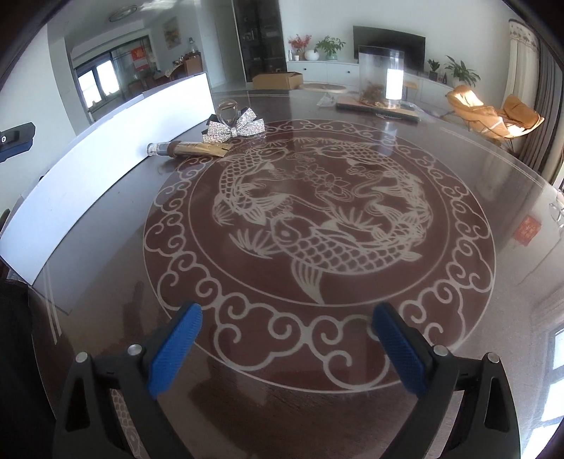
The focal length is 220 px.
Looking at the point at <183, 106> and the point at <338, 147>, the one further back is the point at <183, 106>.
Of the point at <179, 98> and the point at <436, 261>, the camera is closer to the point at <436, 261>.
Looking at the point at <221, 191> and the point at <209, 168>, the one further back is the point at <209, 168>.
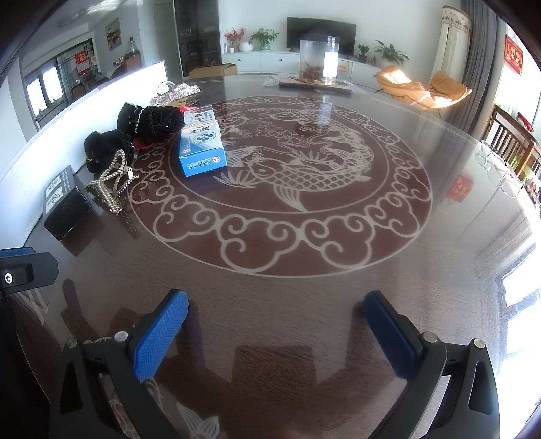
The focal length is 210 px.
Looking at the point at <299, 174> and the point at <288, 263>, the one further back is the point at <299, 174>.
Of the point at <419, 134> and the point at <400, 87>, the camera is closer to the point at <419, 134>.
Looking at the point at <349, 152> and the point at <306, 205>, the one further back is the point at <349, 152>.
